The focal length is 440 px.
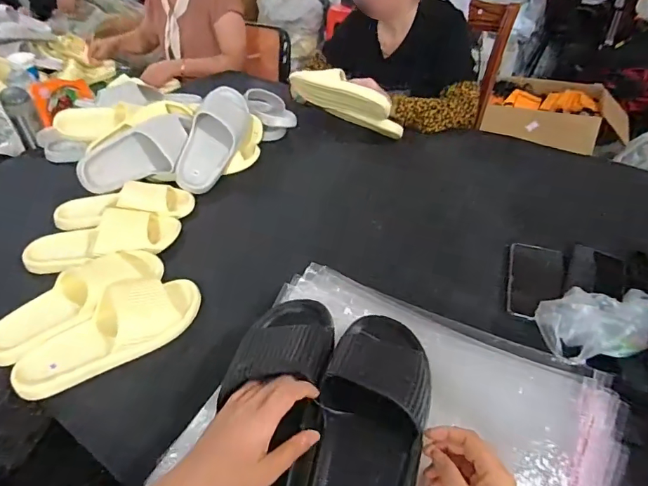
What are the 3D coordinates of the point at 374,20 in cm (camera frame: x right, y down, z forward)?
(14.1, -62.1, 122.5)

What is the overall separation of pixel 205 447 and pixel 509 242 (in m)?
0.570

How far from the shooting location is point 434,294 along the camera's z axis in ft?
2.381

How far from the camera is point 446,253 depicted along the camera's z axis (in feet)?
2.500

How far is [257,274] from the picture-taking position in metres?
0.762

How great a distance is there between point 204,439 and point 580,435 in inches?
13.86

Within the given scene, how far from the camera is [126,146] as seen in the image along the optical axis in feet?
2.808

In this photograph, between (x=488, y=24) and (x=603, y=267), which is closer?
(x=603, y=267)

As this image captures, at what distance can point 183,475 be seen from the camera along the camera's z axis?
1.263 feet

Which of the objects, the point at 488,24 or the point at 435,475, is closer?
the point at 435,475

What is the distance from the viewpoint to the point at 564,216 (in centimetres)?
76.2

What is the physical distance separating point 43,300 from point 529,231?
0.770 metres

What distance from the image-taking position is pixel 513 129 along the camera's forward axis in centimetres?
220.4

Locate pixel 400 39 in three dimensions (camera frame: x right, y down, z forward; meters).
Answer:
(0.214, -0.568, 1.229)

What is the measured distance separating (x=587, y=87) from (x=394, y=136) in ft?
6.191

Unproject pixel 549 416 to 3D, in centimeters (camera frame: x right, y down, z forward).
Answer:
(22.6, 17.4, 44.0)

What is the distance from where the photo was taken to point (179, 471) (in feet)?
1.267

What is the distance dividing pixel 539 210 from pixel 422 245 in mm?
215

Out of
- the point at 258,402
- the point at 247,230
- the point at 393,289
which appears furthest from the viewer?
the point at 247,230

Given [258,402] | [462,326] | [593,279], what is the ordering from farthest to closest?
[593,279] > [462,326] > [258,402]

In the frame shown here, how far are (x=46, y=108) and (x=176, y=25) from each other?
725 millimetres

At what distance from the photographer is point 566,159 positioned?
3.007ft

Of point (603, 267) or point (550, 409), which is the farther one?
point (603, 267)
